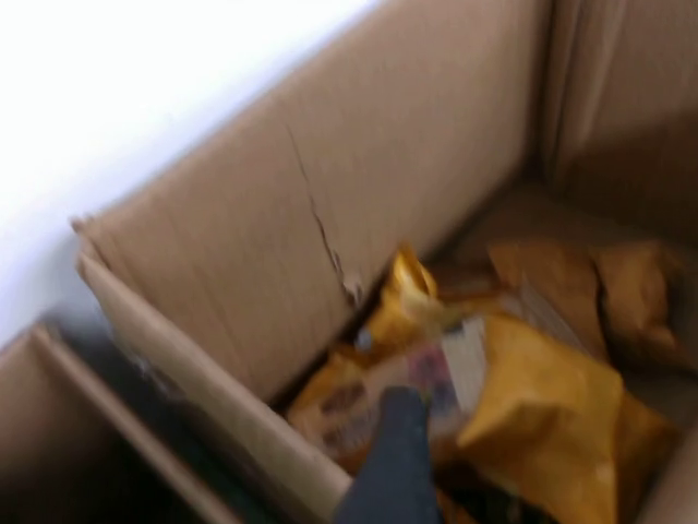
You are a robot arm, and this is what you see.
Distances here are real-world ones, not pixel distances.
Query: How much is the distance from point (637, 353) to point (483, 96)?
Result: Somewhere around 14.2 cm.
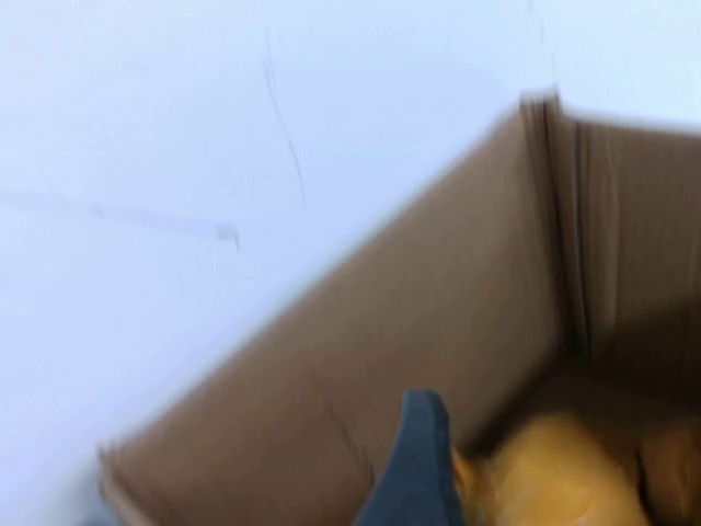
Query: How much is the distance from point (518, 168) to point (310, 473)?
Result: Somewhere around 16.8 cm.
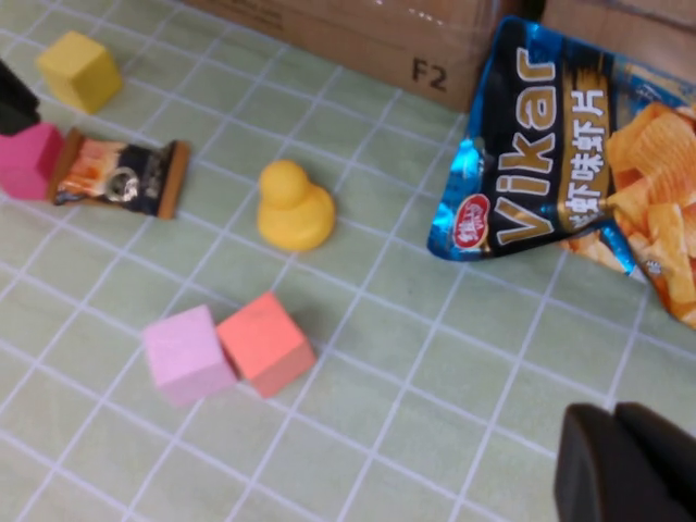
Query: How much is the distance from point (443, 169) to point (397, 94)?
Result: Somewhere around 7.2 cm.
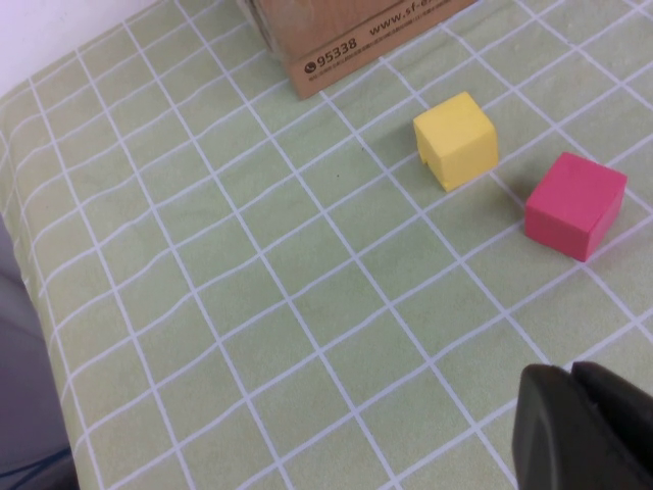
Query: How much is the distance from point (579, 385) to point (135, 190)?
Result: Somewhere around 38.8 cm.
